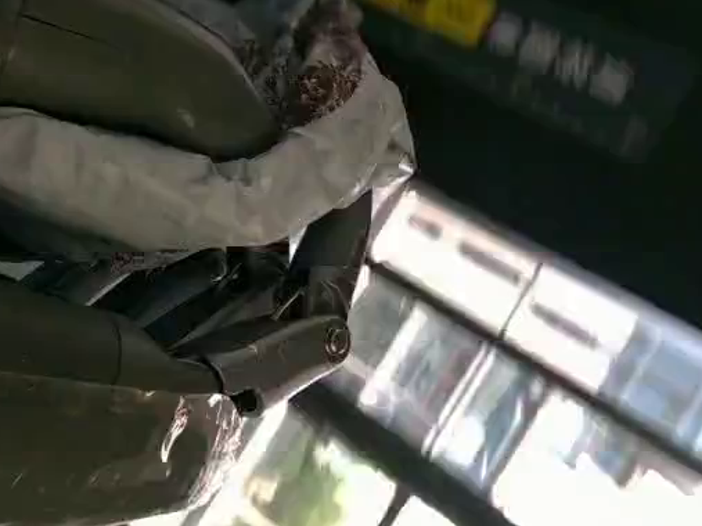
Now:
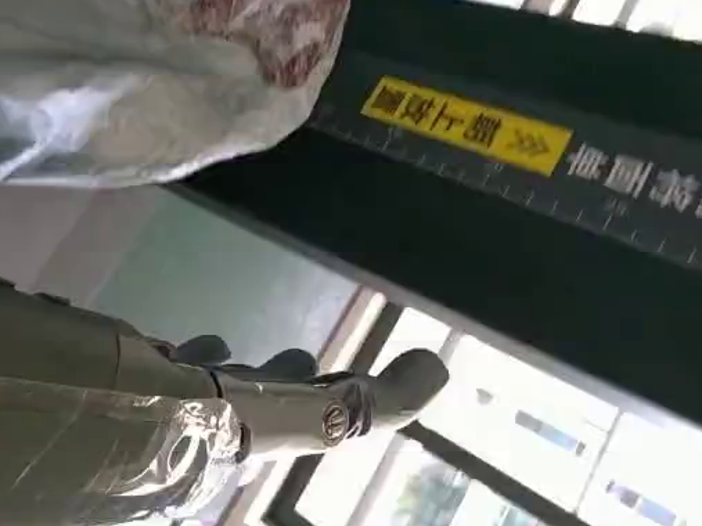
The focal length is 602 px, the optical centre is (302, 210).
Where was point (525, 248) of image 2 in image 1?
[441, 109]
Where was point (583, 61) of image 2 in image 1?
out of view
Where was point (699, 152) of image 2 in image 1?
[598, 28]
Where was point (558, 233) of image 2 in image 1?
[471, 97]
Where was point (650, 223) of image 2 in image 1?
[549, 94]
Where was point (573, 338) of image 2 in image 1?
[470, 189]
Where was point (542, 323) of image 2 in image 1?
[446, 175]
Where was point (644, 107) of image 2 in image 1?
out of view
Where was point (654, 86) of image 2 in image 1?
out of view
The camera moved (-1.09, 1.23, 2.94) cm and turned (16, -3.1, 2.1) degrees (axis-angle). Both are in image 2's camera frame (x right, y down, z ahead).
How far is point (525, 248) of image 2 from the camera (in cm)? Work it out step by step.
Same point in image 1: (441, 109)
Lens distortion: small
Corrected for the turn = (441, 109) rotated by (-16, 3.1, -2.1) degrees = (474, 272)
Disparity in x = 474 - 525 = -51 px
Pixels from centre = 474 - 302 = 172 px
Depth = (focal length * move right - pixels from centre * move ahead) / disparity = (602 * (-1.09) - 172 * 2.94) / (-51) = (-656.18 - 505.68) / (-51) = -1161.86 / (-51) = 22.8 cm
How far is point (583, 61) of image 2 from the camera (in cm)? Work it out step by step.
Same point in image 1: out of view, so can't triangulate
Estimated depth: about 25.0 cm
